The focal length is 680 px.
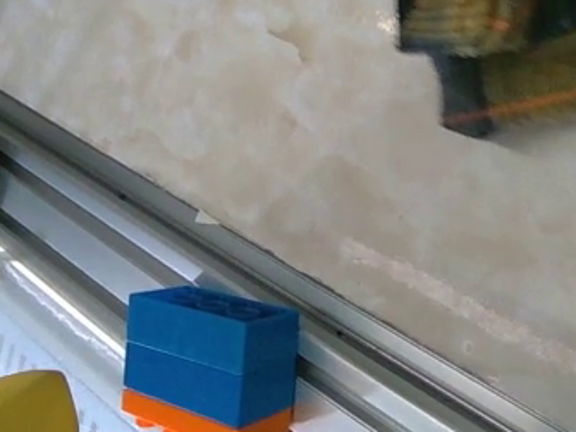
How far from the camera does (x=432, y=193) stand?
0.766 feet

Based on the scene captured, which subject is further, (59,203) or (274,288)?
(59,203)

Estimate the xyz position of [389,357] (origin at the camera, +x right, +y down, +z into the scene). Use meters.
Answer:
(0.037, 0.051, 0.249)

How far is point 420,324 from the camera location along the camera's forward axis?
0.786 feet

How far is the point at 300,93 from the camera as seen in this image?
0.27 meters

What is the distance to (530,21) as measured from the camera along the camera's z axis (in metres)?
0.18

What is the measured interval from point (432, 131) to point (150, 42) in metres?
0.16

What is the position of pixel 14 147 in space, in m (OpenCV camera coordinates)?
(-0.152, -0.040, 0.401)

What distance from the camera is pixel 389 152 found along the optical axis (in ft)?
0.80

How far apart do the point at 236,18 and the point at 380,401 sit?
0.17m

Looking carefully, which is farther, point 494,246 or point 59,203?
point 59,203

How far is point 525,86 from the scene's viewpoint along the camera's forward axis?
191 millimetres

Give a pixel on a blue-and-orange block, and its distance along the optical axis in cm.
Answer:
(210,370), 26.2 cm

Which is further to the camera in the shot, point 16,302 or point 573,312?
point 16,302

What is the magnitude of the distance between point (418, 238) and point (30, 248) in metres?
0.24

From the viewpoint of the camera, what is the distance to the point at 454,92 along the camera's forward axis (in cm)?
19.7

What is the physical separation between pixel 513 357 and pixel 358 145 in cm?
9.3

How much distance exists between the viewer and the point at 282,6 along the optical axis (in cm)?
27.2
